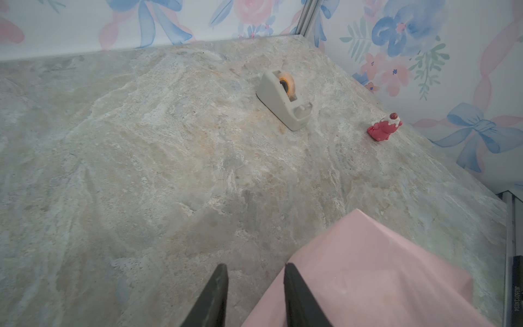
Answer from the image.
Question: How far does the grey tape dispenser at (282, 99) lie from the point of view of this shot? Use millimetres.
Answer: That's 346 mm.

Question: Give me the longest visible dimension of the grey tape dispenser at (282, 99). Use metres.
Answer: Looks like 0.122 m.

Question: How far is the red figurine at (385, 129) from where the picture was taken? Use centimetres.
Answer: 39.6 cm, roughly.

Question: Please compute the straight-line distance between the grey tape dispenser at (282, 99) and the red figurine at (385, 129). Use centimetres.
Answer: 23.7 cm

